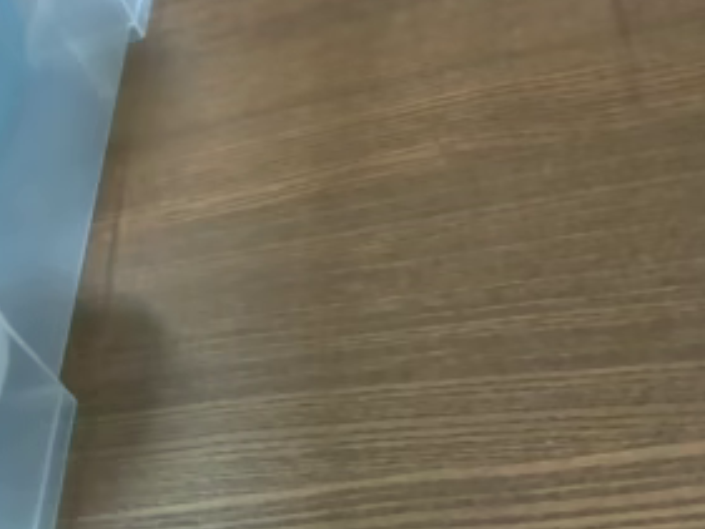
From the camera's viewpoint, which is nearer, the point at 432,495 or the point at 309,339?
the point at 432,495

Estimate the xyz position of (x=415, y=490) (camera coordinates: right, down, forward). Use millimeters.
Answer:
(18, 65, 236)

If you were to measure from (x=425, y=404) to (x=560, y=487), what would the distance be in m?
0.05

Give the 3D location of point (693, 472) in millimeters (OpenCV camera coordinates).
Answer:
(91, 55, 216)

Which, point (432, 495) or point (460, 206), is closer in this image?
point (432, 495)

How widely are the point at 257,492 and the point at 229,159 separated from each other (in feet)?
0.48

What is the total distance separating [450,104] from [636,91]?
0.225 ft

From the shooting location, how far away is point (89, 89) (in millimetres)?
344

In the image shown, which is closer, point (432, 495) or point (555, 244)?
point (432, 495)

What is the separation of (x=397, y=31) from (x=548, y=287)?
0.15m

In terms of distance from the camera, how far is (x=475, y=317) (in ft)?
0.86

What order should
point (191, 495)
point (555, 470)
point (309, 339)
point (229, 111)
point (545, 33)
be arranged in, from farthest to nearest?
1. point (229, 111)
2. point (545, 33)
3. point (309, 339)
4. point (191, 495)
5. point (555, 470)

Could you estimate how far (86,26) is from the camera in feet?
1.14

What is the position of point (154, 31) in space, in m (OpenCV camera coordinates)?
(-0.099, -0.117, 0.409)

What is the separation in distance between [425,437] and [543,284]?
0.06 metres

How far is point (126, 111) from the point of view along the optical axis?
378mm

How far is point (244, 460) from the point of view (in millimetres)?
257

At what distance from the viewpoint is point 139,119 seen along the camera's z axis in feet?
1.22

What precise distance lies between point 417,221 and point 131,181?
13.3 cm

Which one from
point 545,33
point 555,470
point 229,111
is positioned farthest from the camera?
point 229,111

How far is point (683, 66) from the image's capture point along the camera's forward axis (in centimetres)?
29.5

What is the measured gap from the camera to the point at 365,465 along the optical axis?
0.24 meters

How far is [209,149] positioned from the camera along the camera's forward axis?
1.133 ft
